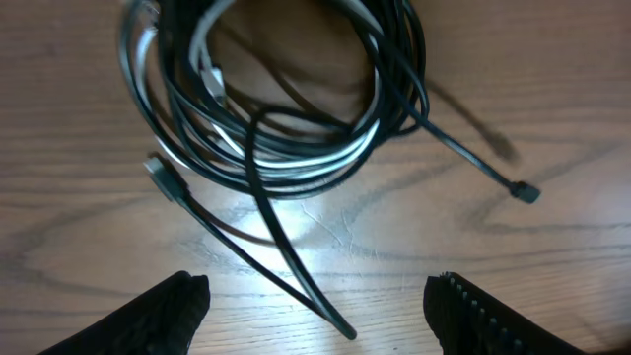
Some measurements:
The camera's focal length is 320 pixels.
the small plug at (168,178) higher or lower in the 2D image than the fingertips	higher
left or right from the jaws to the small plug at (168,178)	left
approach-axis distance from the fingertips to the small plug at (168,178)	101 millimetres
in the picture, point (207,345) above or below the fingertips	below
